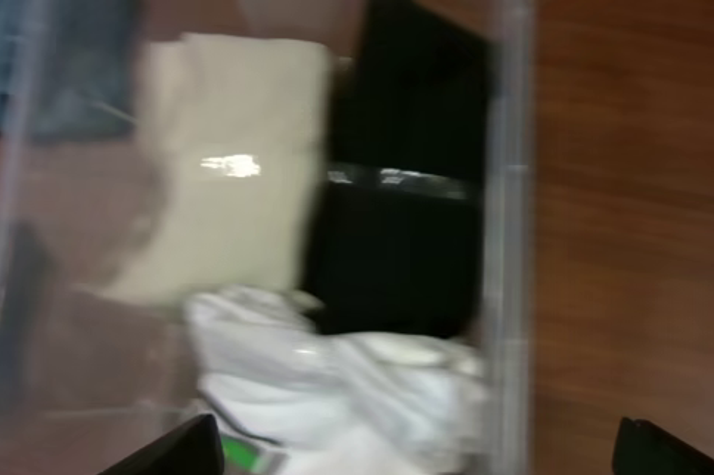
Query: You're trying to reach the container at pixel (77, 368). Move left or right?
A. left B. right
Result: A
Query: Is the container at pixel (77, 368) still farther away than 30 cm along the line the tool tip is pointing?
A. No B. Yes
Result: A
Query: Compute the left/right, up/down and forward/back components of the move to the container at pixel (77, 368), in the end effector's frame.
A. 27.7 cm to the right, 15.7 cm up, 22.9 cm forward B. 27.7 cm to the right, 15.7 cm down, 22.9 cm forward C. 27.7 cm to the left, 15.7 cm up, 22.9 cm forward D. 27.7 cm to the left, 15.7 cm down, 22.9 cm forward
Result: D
